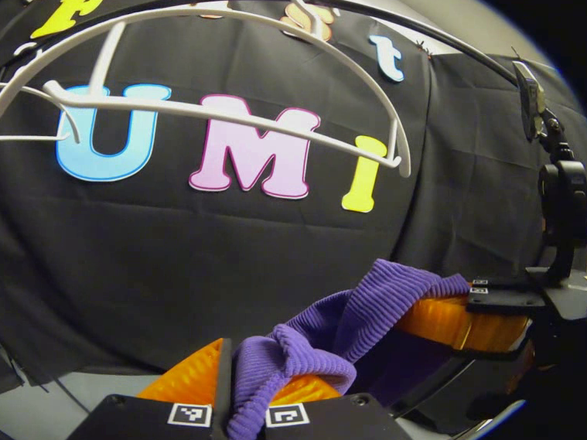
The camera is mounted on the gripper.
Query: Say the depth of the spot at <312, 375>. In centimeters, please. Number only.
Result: 9.5
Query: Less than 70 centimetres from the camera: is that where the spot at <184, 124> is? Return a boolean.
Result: true
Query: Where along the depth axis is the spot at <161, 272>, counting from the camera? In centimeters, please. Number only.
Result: 54.8
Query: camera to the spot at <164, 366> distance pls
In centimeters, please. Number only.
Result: 62.6
